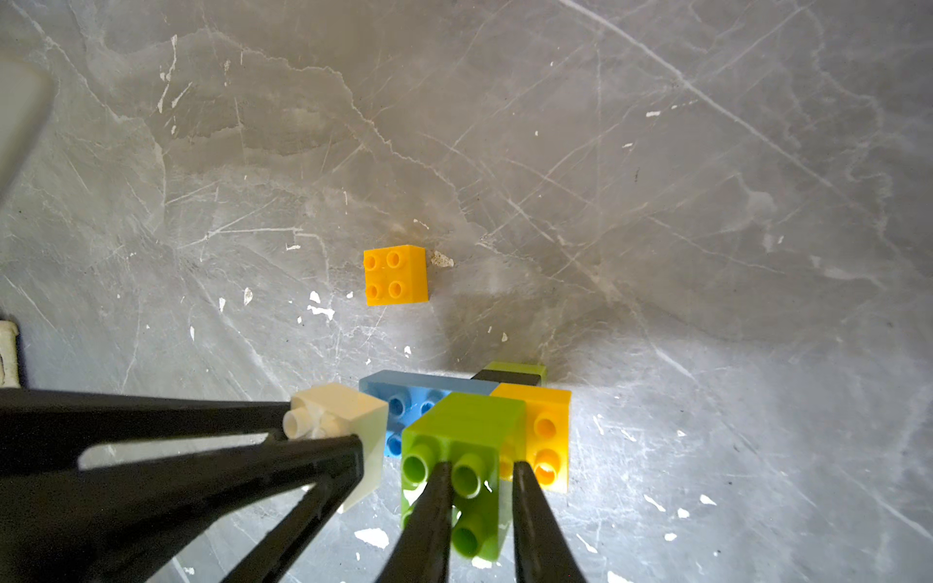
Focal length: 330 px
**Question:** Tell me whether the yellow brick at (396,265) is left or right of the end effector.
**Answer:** Left, I think.

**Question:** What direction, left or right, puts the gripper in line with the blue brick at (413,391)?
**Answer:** From what I can see, left.

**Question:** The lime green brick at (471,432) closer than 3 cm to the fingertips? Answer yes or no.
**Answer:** Yes.

